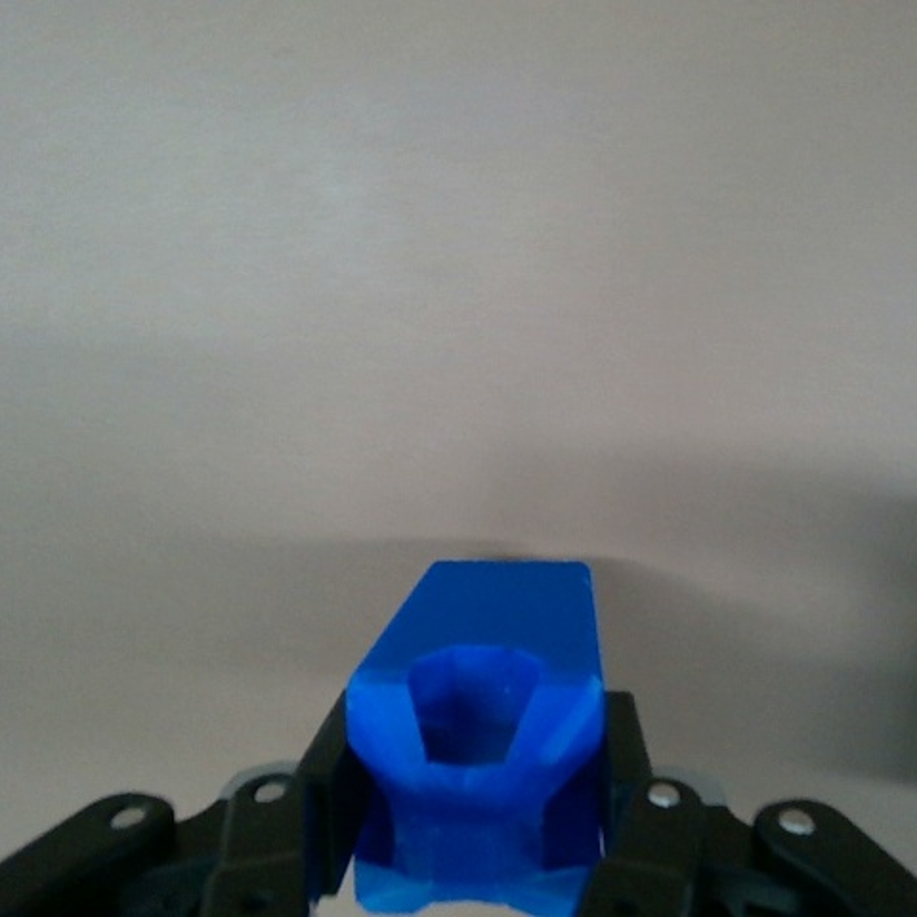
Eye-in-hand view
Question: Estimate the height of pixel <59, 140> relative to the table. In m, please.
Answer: Measured up from the table, pixel <59, 140> is at 0.000 m.

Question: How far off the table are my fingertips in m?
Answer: The fingertips are 0.084 m off the table.

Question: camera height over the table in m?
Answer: The lens's height over the table is 0.228 m.

